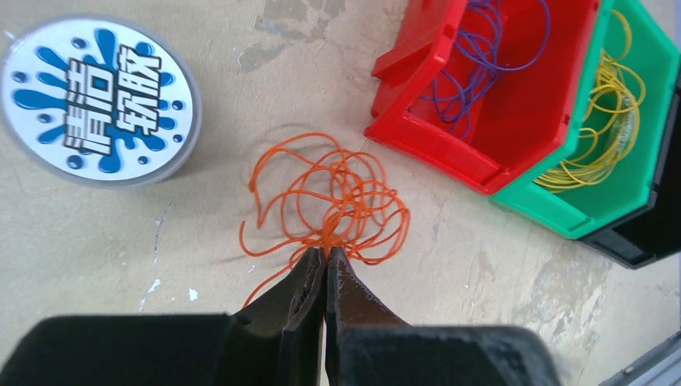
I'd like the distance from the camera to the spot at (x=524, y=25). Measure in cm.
28.2
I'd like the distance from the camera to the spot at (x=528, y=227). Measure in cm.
34.0
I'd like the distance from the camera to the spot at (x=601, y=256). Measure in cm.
40.1
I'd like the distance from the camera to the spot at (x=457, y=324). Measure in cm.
30.4
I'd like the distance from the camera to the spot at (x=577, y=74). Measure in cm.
23.7
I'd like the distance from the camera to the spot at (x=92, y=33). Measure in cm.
12.3
